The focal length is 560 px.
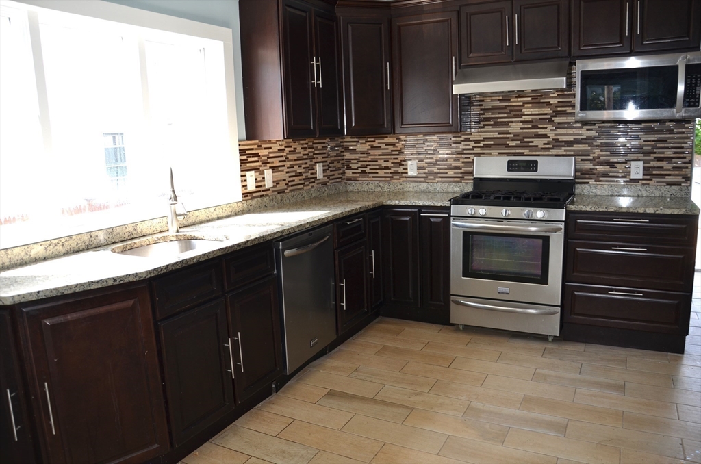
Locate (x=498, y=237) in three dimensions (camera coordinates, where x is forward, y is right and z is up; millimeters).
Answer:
(3766, 993, -39)

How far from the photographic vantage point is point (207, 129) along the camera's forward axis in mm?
3482

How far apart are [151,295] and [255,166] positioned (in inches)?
64.6

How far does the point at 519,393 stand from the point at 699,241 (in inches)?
169

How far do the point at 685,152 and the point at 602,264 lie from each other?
1.00 meters

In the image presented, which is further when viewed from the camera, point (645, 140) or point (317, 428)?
point (645, 140)

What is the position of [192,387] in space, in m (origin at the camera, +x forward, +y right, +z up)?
(2.51, -0.71, -0.70)

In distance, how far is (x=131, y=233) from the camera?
2.90m

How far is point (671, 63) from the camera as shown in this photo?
3395mm

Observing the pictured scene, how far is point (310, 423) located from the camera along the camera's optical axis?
2.80 metres

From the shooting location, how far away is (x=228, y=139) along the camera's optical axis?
3496 mm

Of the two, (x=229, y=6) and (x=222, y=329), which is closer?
(x=222, y=329)

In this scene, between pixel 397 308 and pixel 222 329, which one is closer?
pixel 222 329

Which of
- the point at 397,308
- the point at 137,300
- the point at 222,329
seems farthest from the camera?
the point at 397,308

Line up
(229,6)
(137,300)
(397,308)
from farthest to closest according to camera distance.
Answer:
(397,308), (229,6), (137,300)

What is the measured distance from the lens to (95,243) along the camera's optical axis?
2.72 metres

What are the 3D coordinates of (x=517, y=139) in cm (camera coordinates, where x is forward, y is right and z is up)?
(420, 126, 69)

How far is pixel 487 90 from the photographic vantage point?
381cm

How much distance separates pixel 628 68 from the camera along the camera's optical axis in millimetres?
3512

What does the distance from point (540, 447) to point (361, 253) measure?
179 cm

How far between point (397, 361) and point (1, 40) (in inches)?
105

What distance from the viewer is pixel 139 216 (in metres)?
3.02

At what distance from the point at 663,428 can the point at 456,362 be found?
3.86 ft
